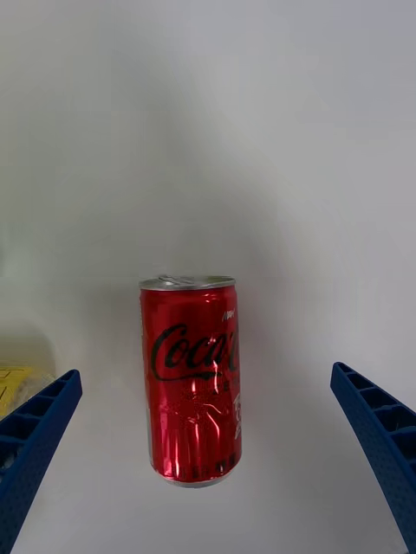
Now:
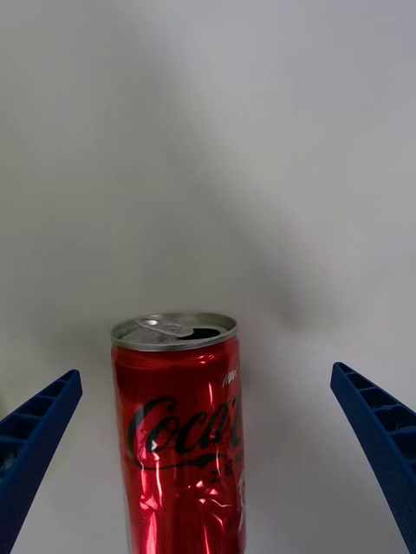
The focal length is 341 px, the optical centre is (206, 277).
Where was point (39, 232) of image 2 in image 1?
[84, 213]
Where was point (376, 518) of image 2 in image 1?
[354, 455]
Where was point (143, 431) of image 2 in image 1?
[162, 351]
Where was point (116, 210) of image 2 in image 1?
[143, 196]
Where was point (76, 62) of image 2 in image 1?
[116, 85]
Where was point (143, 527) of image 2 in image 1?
[161, 429]
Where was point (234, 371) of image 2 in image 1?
[232, 312]
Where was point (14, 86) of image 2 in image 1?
[69, 104]
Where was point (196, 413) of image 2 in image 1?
[201, 338]
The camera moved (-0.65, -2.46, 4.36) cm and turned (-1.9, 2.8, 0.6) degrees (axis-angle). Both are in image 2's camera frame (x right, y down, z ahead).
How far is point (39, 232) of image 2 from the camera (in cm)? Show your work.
Same point in image 1: (84, 213)
Lens distortion: small
Corrected for the turn = (84, 213) rotated by (1.9, -2.8, -0.6) degrees = (63, 201)
Parallax in y = 201 - 232 = -31 px
Pixels from centre = 201 - 277 = -76 px
Depth = (focal length * move down - pixels from centre * move ahead) / parallax = (341 * (-2.46) - (-76) * 4.36) / (-31) = (-838.86 - (-331.36)) / (-31) = -507.5 / (-31) = 16.4 cm
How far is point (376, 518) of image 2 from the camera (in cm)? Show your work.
Same point in image 1: (354, 455)
Lens distortion: small
Corrected for the turn = (354, 455) rotated by (1.9, -2.8, -0.6) degrees = (334, 436)
Parallax in y = 436 - 518 = -82 px
Pixels from centre = 436 - 277 = 159 px
Depth = (focal length * move down - pixels from centre * move ahead) / parallax = (341 * (-2.46) - 159 * 4.36) / (-82) = (-838.86 - 693.24) / (-82) = -1532.1 / (-82) = 18.7 cm
